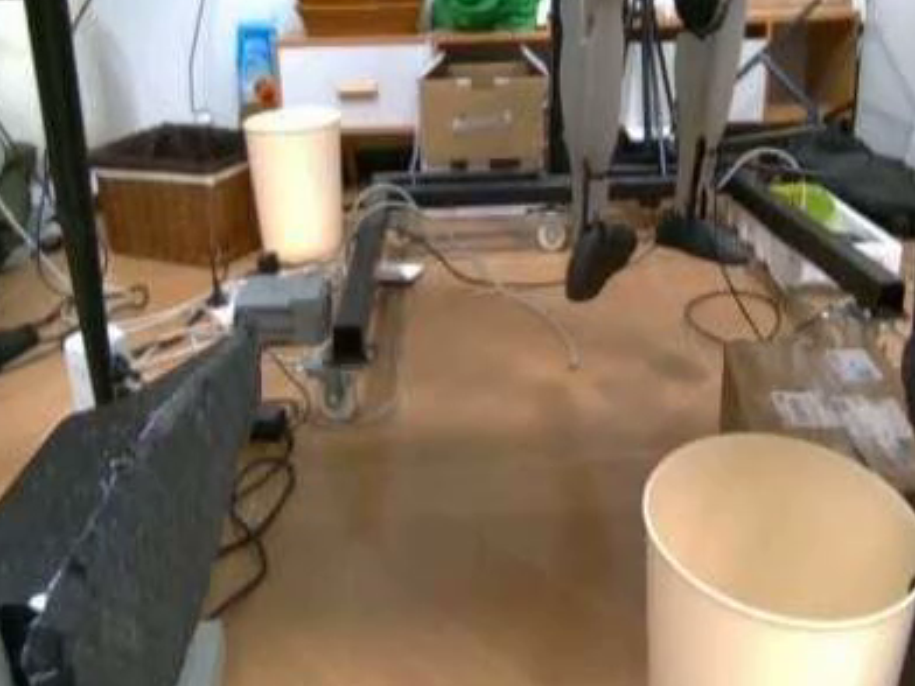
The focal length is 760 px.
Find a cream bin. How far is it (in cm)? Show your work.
Pixel: (778, 631)
Endpoints: (647, 641), (909, 636)
Size in the image = sqrt((909 - 647)**2 + (641 - 636)**2) = 262 px
Real size ~ 19.8 cm
Depth = focal length * real size / size in the image = 760 * 19.8 / 262 = 57.4 cm
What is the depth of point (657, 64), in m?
2.21
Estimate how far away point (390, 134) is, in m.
2.31
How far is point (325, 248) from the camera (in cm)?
193.1
